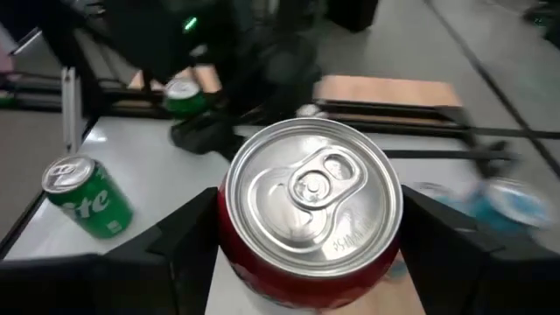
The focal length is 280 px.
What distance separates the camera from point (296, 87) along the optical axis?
24.2 centimetres

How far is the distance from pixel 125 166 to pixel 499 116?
2.274 m

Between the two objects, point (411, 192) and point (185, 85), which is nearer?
point (411, 192)

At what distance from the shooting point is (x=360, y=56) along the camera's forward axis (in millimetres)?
2303

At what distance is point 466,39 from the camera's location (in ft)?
8.595

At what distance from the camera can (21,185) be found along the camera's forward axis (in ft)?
1.443

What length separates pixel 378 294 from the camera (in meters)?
0.325

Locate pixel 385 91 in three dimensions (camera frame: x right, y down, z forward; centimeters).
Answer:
(24.5, -15.3, 64.9)

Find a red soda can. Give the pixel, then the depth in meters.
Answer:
[311, 210], 0.082 meters

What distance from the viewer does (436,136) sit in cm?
56.5

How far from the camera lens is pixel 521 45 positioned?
2.569m

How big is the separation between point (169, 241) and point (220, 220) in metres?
0.027

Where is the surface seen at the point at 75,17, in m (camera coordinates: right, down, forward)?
(-0.318, -0.217, 0.431)

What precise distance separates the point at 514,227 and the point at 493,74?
8.555 ft

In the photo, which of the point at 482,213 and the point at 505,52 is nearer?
the point at 482,213

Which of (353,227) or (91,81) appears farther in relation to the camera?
(91,81)

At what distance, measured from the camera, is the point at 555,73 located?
2.278 meters

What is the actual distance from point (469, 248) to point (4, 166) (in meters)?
0.643
